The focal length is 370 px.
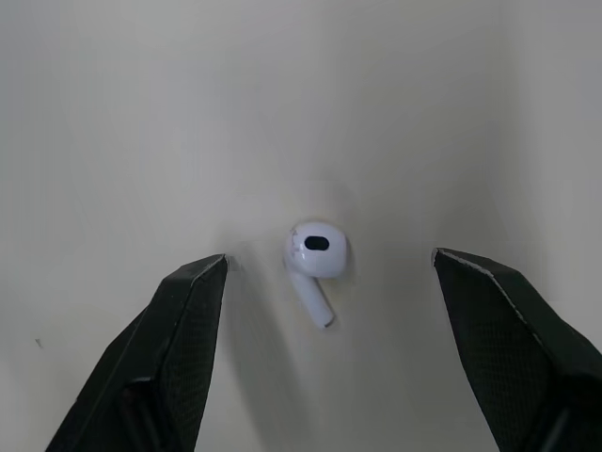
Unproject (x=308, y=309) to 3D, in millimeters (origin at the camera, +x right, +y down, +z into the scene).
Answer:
(2, 24, 108)

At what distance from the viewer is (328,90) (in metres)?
0.099

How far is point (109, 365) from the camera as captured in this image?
0.061 meters

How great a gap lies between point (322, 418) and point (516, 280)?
0.077 m

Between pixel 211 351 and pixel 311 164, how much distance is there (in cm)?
5.4

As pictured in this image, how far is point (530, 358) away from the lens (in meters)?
0.062

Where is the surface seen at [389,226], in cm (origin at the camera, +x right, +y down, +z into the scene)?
(2.5, 0.0, 10.4)

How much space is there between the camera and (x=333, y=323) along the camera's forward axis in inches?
4.34

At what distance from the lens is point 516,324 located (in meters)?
0.064

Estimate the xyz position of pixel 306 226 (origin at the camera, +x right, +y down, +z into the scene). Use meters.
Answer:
(0.001, 0.000, 0.102)

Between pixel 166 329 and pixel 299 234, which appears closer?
pixel 166 329

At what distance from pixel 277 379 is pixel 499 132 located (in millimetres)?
97

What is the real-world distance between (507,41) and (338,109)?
0.156ft

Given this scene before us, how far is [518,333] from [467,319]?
1.9cm

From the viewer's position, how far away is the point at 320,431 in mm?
118

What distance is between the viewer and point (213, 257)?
91 millimetres

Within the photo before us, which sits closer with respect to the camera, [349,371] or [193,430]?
[193,430]

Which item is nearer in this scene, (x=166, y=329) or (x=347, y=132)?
(x=166, y=329)

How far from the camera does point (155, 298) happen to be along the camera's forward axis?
7.2cm

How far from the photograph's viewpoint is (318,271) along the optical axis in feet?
0.331

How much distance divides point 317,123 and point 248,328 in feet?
0.208
